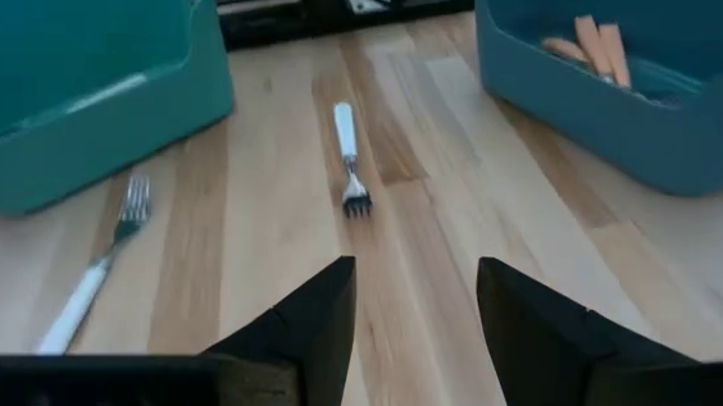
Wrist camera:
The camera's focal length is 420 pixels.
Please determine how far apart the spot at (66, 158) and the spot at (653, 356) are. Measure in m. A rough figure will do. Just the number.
0.41
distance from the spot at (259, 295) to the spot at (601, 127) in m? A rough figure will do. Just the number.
0.29
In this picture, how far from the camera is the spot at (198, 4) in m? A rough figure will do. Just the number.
0.34
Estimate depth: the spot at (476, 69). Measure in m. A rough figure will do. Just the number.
0.45
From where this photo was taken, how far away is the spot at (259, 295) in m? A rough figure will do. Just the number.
0.28
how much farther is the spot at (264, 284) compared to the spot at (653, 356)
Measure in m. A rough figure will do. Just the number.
0.23
